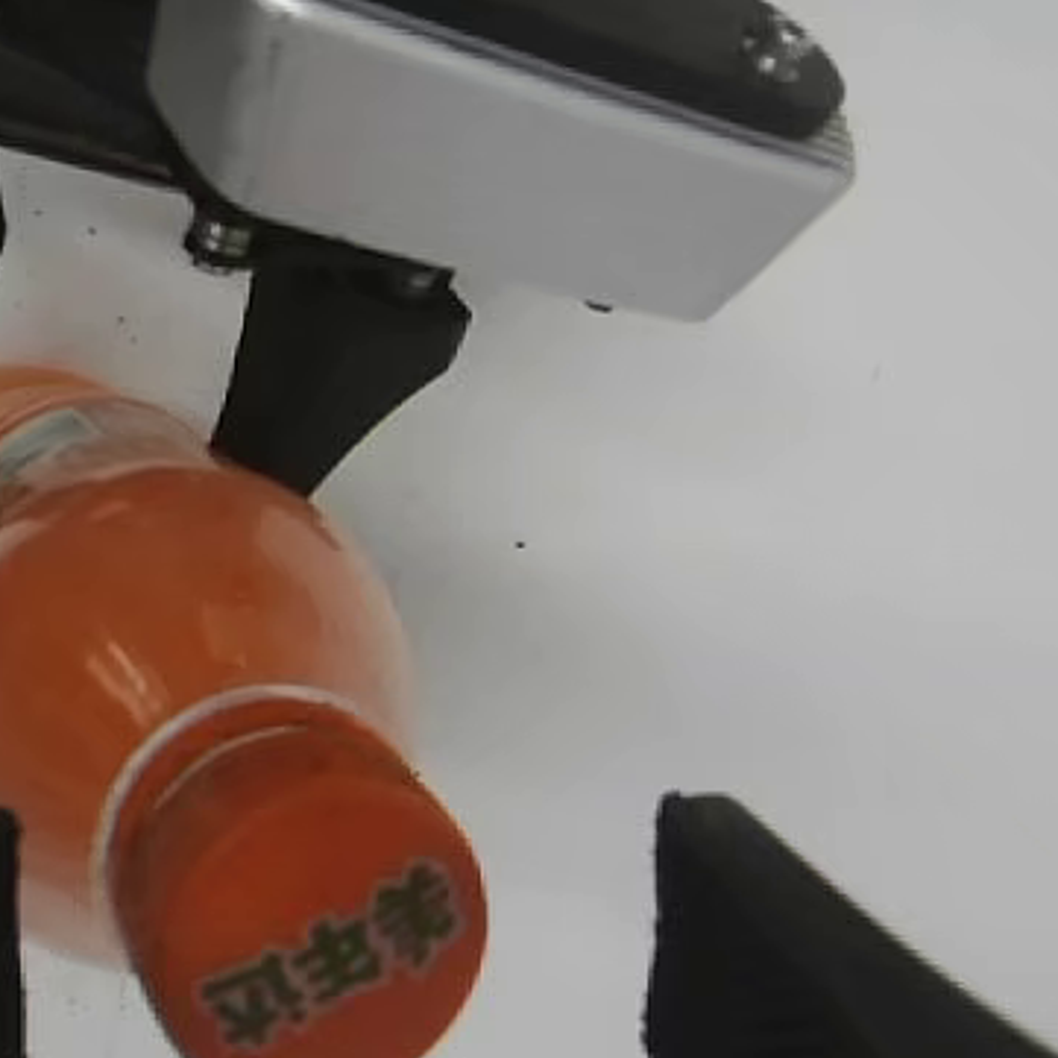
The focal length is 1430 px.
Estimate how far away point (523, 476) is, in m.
0.386
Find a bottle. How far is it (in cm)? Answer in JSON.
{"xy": [156, 660], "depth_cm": 15.0}
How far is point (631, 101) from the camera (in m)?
0.143
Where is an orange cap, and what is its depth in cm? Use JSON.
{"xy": [300, 889], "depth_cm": 11.5}
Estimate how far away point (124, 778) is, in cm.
12.7
